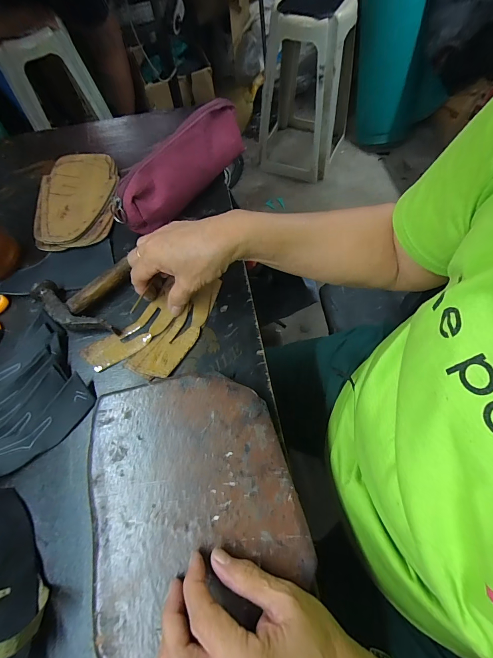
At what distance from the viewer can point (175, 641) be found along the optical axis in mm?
200

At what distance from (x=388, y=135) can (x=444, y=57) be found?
316 mm

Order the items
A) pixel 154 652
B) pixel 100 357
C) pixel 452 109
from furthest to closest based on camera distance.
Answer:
pixel 452 109 → pixel 100 357 → pixel 154 652

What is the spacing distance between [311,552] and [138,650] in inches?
5.70

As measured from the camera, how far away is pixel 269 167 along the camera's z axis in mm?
1448

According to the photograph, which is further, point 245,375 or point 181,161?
point 181,161

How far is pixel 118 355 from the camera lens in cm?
34.7

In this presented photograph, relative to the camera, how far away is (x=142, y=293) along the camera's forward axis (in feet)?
1.14

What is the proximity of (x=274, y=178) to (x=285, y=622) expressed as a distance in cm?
158.5

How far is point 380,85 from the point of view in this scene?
1.35m

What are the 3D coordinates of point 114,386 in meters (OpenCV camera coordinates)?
(-0.142, 0.062, 0.332)

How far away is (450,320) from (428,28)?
5.386 ft

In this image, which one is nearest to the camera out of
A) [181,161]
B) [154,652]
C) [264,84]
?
[154,652]

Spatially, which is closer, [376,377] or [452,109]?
[376,377]

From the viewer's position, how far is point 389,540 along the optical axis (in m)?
0.27

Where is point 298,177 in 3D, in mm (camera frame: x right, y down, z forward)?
(241, -707, 1437)

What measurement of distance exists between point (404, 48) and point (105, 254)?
157.7 cm

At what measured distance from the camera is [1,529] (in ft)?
0.86

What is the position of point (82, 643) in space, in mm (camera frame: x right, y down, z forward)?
(-130, 250, 245)

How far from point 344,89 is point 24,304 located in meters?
1.39

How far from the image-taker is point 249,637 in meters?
0.19

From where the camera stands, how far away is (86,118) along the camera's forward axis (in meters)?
1.86

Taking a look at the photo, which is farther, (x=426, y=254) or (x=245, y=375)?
(x=245, y=375)
